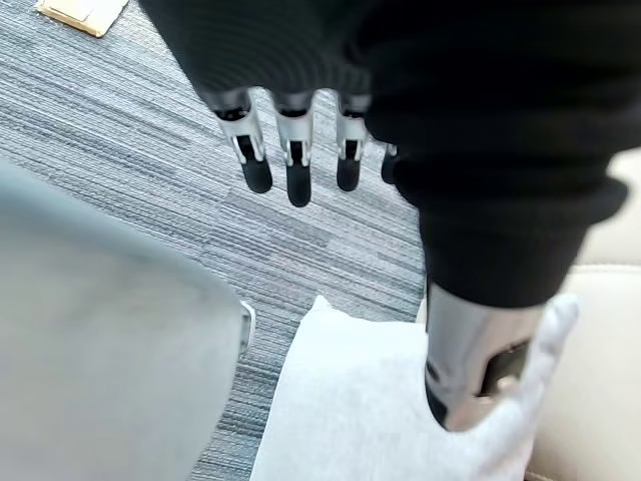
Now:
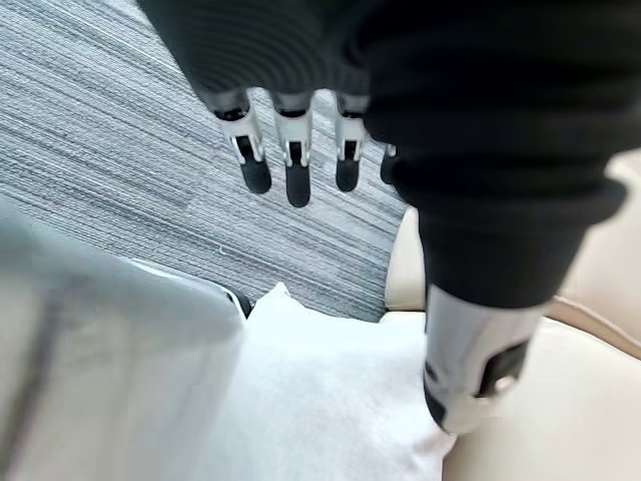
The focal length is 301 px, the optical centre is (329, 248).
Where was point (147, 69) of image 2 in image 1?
[123, 165]
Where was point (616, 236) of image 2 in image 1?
out of view
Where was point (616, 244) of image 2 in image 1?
out of view
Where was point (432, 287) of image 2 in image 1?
on the gripper
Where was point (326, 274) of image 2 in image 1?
hidden
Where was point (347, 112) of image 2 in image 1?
on the gripper
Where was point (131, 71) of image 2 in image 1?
[105, 170]
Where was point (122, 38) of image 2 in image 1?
[93, 133]
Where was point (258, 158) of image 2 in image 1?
on the gripper
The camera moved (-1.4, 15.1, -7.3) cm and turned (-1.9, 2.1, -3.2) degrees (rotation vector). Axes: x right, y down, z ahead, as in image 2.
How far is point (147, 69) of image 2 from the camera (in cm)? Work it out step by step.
Same point in image 1: (123, 165)
Lens distortion: small
With the camera's turn undone = (123, 165) rotated by (1.9, -2.1, 3.2) degrees = (110, 140)
Disparity in y = 140 - 69 = 71 px
Pixels from centre = 140 - 248 = -108 px
Depth = (focal length · move down - pixels from centre · move ahead) / disparity = (301 · 15.1 - (-108) · (-7.3)) / 71 = (4545.1 - 788.4) / 71 = 3756.7 / 71 = 52.9 cm
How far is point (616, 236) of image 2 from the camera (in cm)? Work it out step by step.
Same point in image 1: out of view, so can't triangulate
Depth by eye ≈ 31.3 cm
